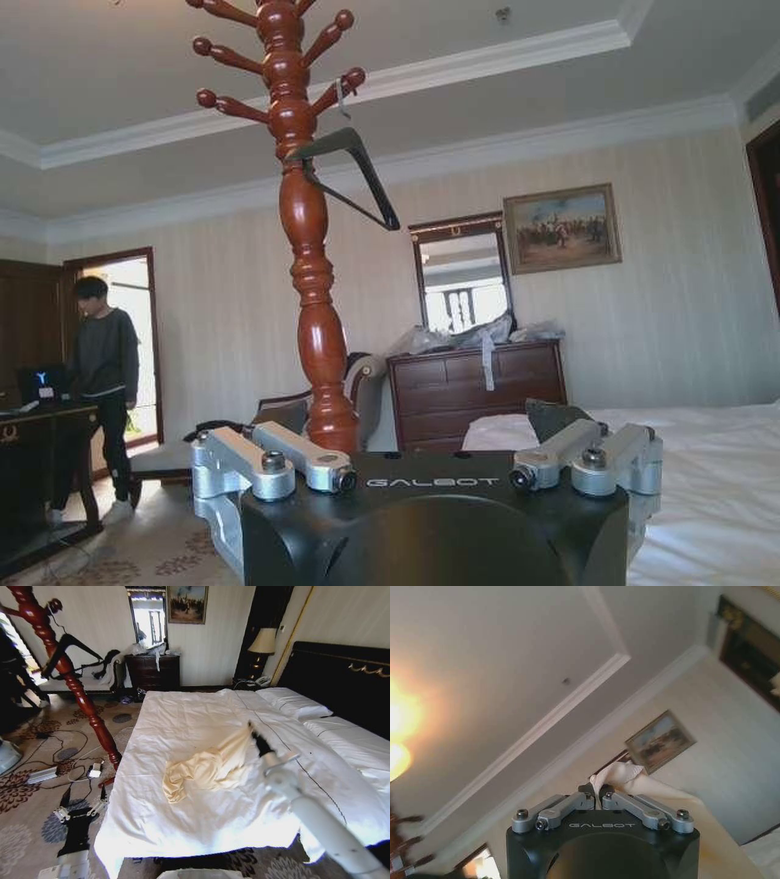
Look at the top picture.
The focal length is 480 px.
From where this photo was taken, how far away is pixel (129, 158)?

Maybe 3.46 m.

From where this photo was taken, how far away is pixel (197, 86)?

Maybe 2.88 m.

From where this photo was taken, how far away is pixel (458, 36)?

Maybe 2.71 m.

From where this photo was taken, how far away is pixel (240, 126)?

Maybe 3.18 m.

